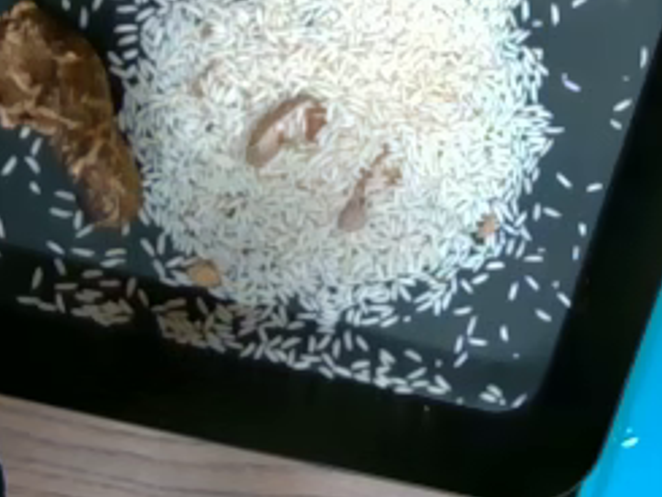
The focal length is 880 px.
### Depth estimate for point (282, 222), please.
Looks like 286 millimetres.

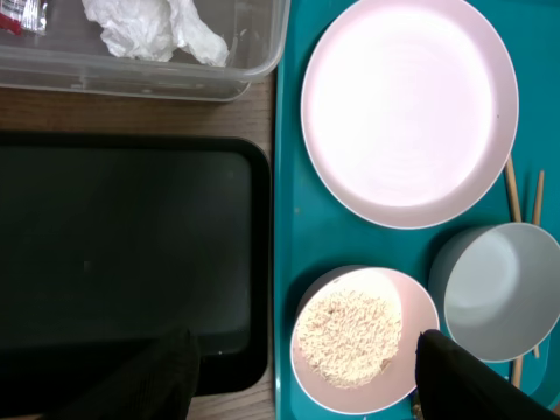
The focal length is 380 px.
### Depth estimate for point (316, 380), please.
Looks like 303 millimetres.

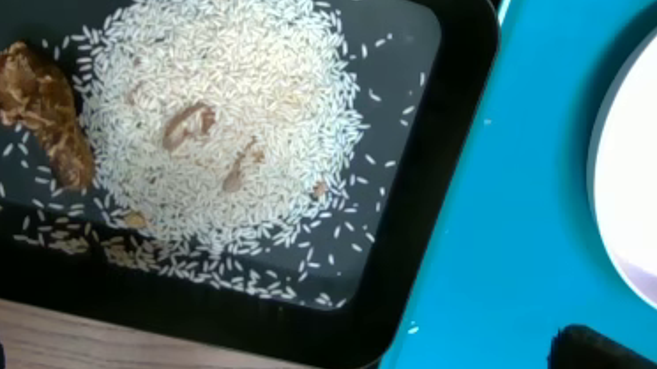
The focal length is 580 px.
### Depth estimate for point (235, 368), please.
Looks like 316 millimetres.

